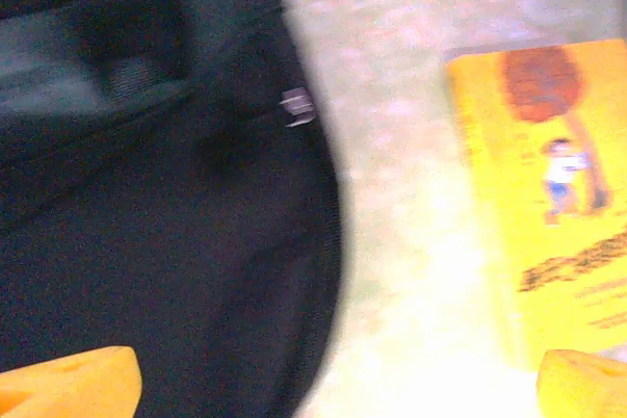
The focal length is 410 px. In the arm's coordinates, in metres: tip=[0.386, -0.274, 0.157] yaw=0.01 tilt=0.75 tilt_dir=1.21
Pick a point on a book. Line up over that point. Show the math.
Book: at (563, 154)
Going straight down, the gripper lands at: (270, 315)
Offset right in the image ≈ 0.200 m
Offset up in the image ≈ 0.104 m
Image right, in the arm's axes = (cos(yaw), sin(yaw)) = (cos(0.01), sin(0.01)) = (1.000, 0.010)
Image up, in the arm's axes = (-sin(yaw), cos(yaw)) = (-0.010, 1.000)
Move = offset right * image right + offset up * image up = 0.200 * (1.000, 0.010) + 0.104 * (-0.010, 1.000) = (0.199, 0.106) m
Goal = tip + move = (0.386, -0.274) + (0.199, 0.106) = (0.585, -0.168) m
Distance to move = sqrt(0.199^2 + 0.106^2) = 0.225 m
Lined up before moving (within 0.02 m)? 0.225 >= 0.02, so no
